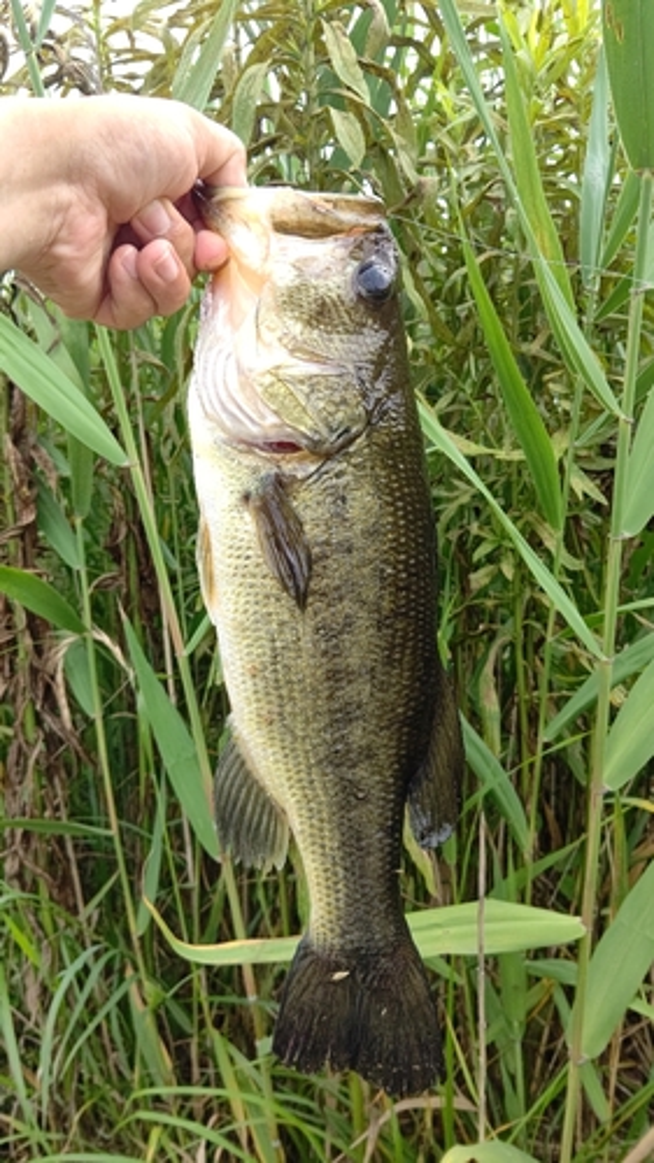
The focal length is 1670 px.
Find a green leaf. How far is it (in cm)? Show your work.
Pixel: (422, 926)
Edge pixels: (175, 950), (580, 922)
Apparent size = √((580 - 175)² + (950 - 922)²) = 406 px
True size ≈ 17.5 cm
Depth = focal length × true size / apparent size = 1670 × 17.5 / 406 = 72.0 cm
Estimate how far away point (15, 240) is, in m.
0.713
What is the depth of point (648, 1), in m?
0.601
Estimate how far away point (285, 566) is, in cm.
67.7
